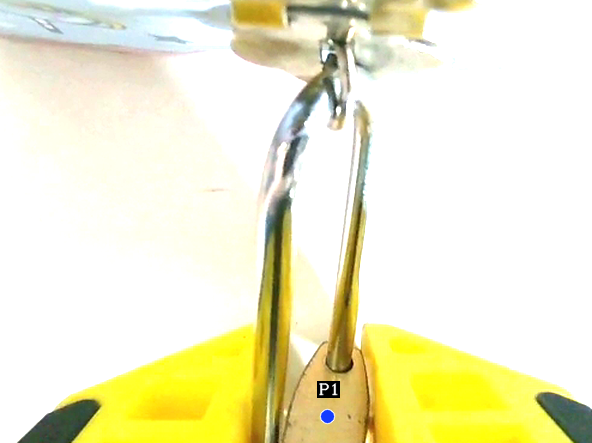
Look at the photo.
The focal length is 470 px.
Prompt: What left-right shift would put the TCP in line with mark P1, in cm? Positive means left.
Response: -0.2

